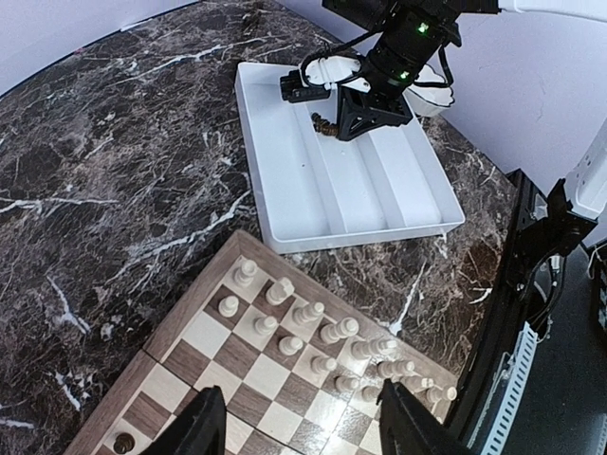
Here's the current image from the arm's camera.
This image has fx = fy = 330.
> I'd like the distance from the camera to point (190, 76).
The camera is 409 millimetres from point (190, 76).
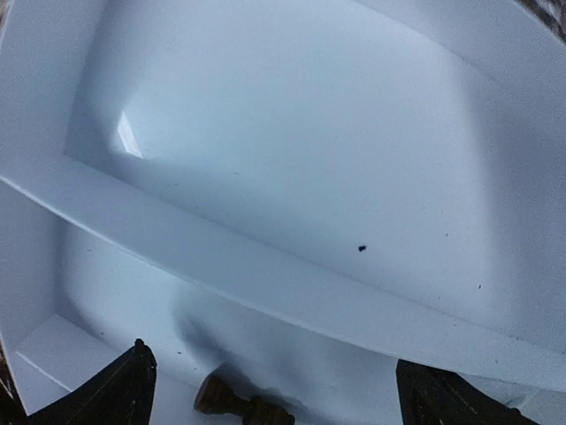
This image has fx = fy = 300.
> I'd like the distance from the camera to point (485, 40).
The camera is 66 millimetres from point (485, 40).
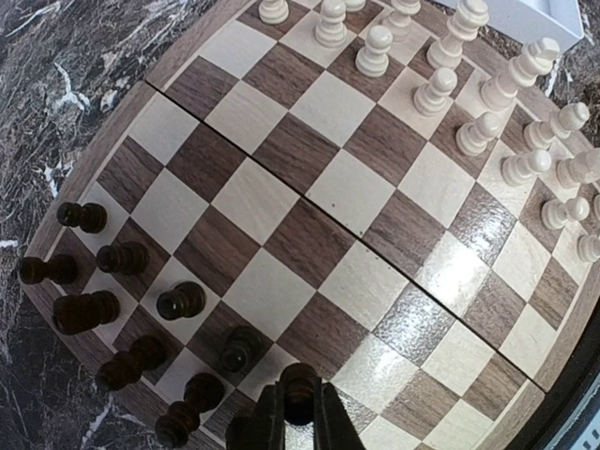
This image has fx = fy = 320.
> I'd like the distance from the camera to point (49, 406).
The camera is 162 millimetres from point (49, 406).
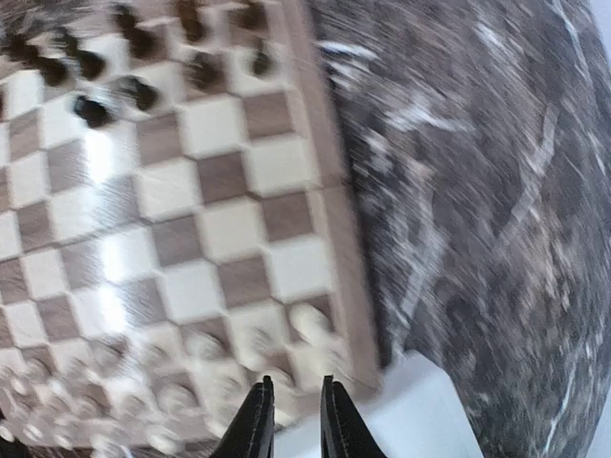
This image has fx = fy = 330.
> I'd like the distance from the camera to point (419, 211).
The camera is 215 millimetres from point (419, 211).
